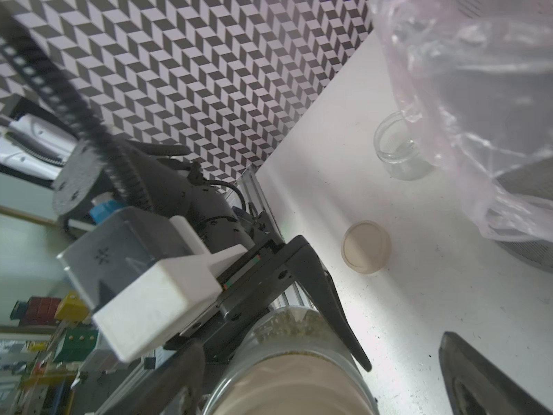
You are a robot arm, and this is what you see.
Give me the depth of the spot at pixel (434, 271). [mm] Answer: 279
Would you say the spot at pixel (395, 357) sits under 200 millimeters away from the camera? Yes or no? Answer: no
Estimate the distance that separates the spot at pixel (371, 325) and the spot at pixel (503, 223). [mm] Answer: 247
